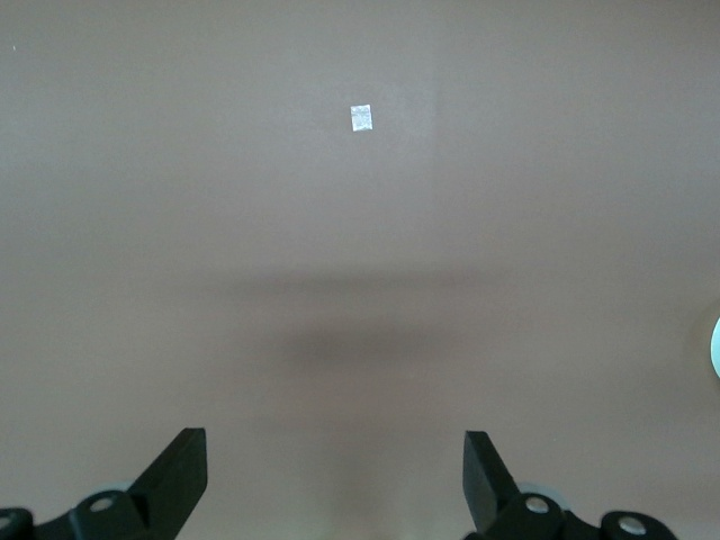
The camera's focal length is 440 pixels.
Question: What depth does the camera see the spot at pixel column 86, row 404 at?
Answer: 61.8 centimeters

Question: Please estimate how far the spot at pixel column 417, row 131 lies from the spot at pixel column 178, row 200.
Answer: 31.7 centimeters

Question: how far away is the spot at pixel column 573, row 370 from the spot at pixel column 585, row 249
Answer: 17.2 centimeters

